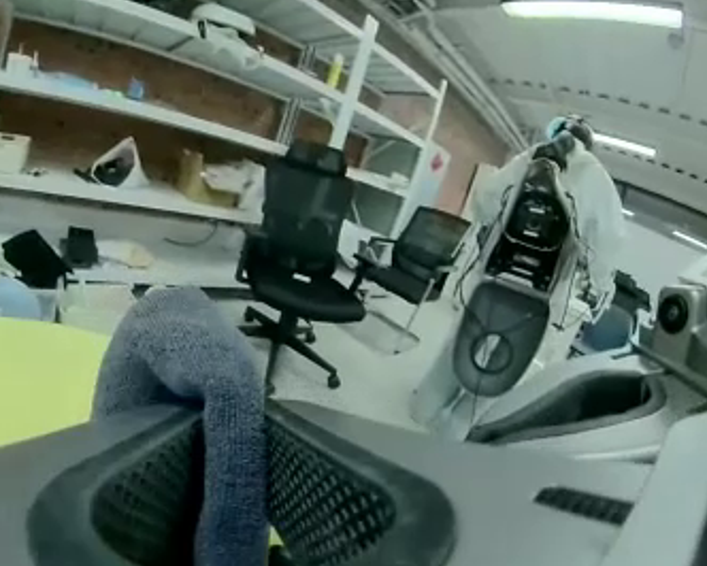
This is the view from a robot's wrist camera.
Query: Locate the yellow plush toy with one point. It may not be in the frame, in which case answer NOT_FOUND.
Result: NOT_FOUND
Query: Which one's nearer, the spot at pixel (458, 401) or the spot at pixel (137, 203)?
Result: the spot at pixel (137, 203)
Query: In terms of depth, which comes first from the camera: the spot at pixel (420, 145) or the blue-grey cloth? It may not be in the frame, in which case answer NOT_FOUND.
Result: the blue-grey cloth
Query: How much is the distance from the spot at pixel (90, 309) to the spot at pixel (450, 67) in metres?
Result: approx. 4.14 m
